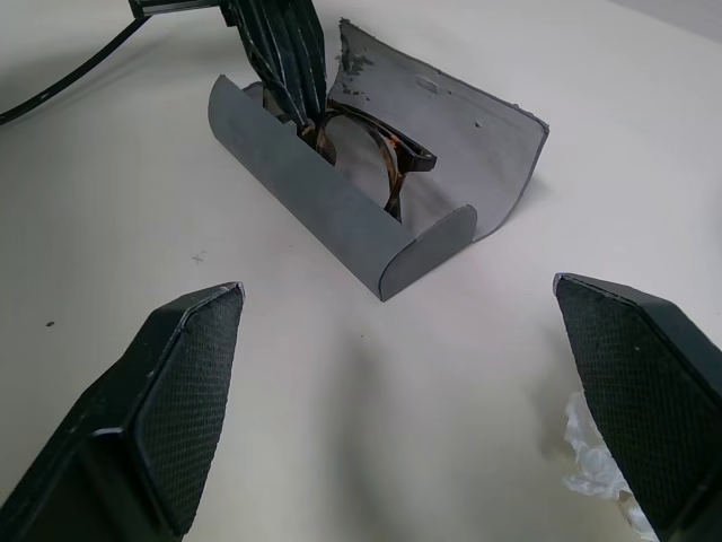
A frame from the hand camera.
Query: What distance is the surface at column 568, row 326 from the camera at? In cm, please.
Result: Around 9.7 centimetres.
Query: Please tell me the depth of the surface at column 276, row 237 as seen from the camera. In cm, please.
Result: Around 21.6 centimetres.
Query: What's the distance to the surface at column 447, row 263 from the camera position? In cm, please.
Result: Around 20.8 centimetres.
